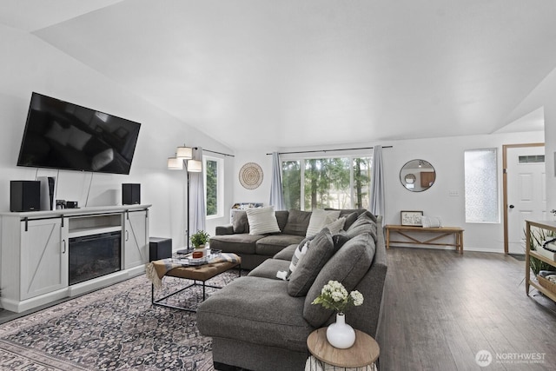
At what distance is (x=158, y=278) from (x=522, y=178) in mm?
6174

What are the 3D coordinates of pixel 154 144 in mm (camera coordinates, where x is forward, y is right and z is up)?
(4824, -2099, 692)

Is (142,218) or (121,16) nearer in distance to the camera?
(121,16)

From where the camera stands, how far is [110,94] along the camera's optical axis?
4086 millimetres

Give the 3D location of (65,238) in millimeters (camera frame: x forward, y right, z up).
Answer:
(3145, -2347, -586)

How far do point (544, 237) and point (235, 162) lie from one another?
578 centimetres

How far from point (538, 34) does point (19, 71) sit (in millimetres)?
5285

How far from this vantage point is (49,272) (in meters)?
3.01

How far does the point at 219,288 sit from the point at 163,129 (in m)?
3.05

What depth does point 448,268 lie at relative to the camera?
14.1ft

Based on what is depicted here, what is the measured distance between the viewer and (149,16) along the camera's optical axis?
278 centimetres

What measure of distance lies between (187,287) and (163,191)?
2.18 meters

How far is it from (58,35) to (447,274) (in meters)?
5.69

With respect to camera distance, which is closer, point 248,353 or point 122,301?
point 248,353

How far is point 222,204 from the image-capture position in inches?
267

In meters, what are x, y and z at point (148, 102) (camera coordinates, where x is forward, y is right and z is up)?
(4.70, -2.13, 1.38)

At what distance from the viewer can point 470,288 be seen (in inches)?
134

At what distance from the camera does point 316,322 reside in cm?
159

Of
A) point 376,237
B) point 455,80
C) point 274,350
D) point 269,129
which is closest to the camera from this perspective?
point 274,350

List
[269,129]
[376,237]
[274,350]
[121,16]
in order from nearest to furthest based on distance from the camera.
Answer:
[274,350] → [376,237] → [121,16] → [269,129]

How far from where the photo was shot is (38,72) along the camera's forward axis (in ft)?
10.7

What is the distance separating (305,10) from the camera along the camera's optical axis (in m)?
2.59

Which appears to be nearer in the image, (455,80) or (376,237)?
(376,237)
